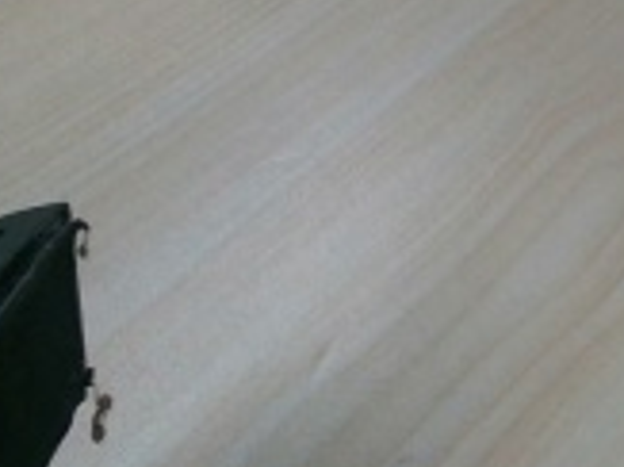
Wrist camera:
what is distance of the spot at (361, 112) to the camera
17.9 centimeters
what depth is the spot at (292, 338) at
14.8 centimeters
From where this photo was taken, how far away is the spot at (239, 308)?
15.0 centimeters
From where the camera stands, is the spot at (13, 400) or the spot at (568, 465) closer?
the spot at (13, 400)
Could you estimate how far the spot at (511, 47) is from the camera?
19.7 centimeters
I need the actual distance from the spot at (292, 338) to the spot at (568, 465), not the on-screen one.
5.2 centimeters
